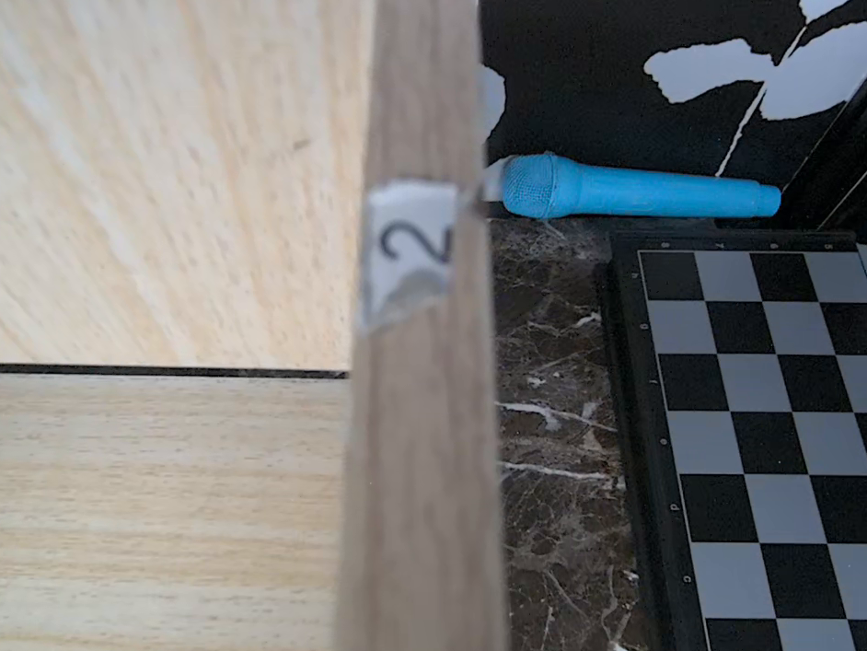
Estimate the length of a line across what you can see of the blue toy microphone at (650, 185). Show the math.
Actual span ≈ 22.6 cm
Edge pixels: (502, 185), (768, 185)
Span in pixels = 768 - 502 = 266 px
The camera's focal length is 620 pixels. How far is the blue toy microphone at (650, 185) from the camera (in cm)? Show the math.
Depth = focal length × actual span / span in pixels = 620 × 22.6 / 266 = 52.7 cm
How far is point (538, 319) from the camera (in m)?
0.475
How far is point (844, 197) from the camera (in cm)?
49.7
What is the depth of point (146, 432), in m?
0.176
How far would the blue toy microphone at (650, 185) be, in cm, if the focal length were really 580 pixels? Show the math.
Depth = focal length × actual span / span in pixels = 580 × 22.6 / 266 = 49.3 cm
